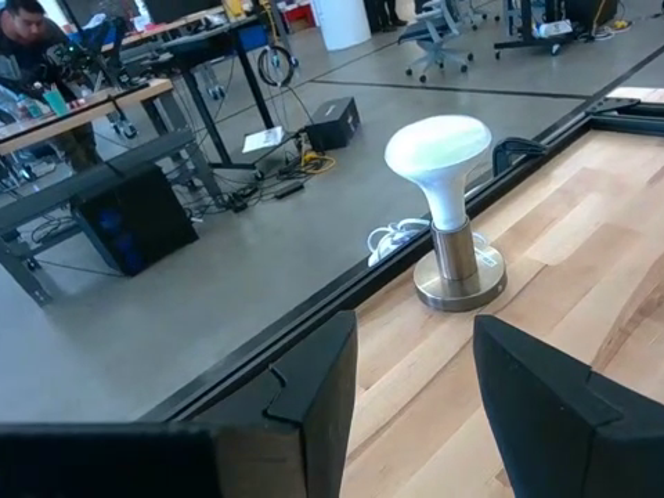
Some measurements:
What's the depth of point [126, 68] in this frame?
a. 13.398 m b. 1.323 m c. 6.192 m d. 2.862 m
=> d
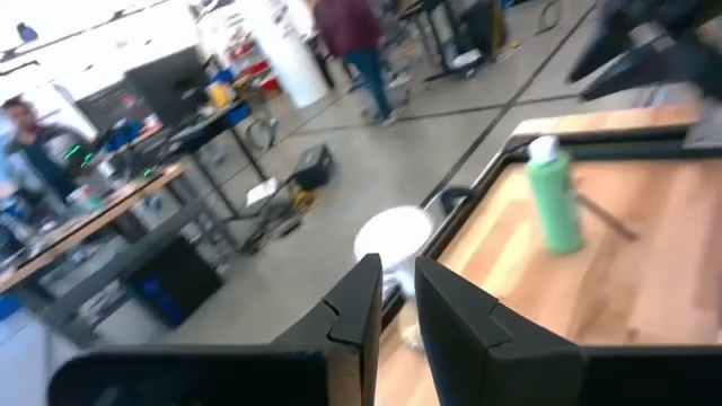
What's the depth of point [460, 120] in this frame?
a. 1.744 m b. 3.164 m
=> b
